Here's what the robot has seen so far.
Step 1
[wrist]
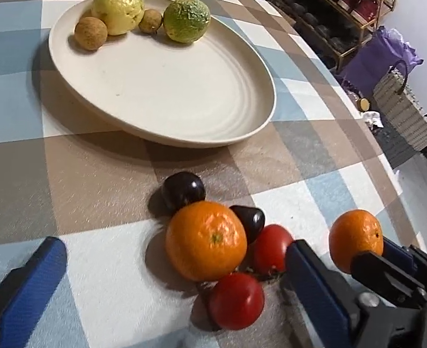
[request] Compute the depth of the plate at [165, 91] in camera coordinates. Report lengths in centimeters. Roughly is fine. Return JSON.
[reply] {"value_cm": 21}
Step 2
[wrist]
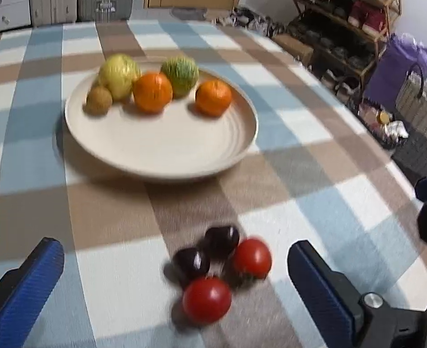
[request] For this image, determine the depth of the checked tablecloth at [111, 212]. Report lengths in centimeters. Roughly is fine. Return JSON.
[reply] {"value_cm": 20}
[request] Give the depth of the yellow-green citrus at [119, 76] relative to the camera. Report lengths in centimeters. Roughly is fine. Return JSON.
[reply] {"value_cm": 26}
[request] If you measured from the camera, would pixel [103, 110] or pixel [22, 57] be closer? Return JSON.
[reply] {"value": "pixel [103, 110]"}
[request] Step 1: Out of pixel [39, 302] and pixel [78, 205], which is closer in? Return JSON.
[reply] {"value": "pixel [39, 302]"}
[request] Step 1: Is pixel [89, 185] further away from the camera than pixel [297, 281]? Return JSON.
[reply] {"value": true}
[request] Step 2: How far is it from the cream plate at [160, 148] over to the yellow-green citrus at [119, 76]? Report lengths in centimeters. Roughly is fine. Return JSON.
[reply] {"value_cm": 9}
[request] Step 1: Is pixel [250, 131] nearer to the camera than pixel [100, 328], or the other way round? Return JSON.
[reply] {"value": "pixel [100, 328]"}
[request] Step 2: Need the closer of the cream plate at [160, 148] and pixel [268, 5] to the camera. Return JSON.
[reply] {"value": "cream plate at [160, 148]"}
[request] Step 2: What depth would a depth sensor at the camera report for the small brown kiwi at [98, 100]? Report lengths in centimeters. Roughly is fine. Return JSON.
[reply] {"value_cm": 25}
